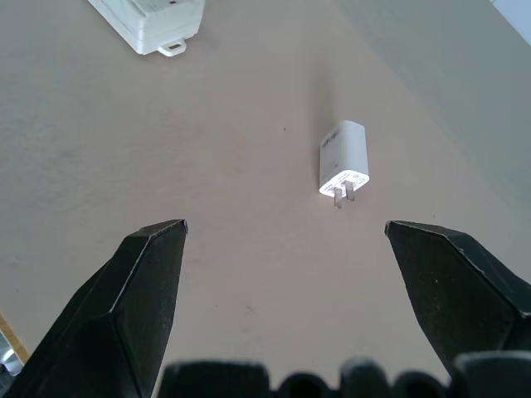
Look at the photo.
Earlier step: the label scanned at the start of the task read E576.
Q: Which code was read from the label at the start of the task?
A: The label read E576.
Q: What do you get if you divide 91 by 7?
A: Dividing 91 by 7 gives 13.
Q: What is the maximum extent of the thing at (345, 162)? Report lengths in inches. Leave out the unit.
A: 2.5
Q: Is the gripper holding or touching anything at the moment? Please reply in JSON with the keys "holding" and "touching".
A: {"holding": null, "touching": null}
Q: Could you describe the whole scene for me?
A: Two open black gripper jaws reach over a plain, light-coloured surface. A small white plug with two metal prongs lies beyond them, and part of another white object with a small loop shows at the top left. A bit of something with a tan edge and a shiny part peeks in at the lower left.
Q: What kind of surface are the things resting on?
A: A plain, light beige-grey flat surface
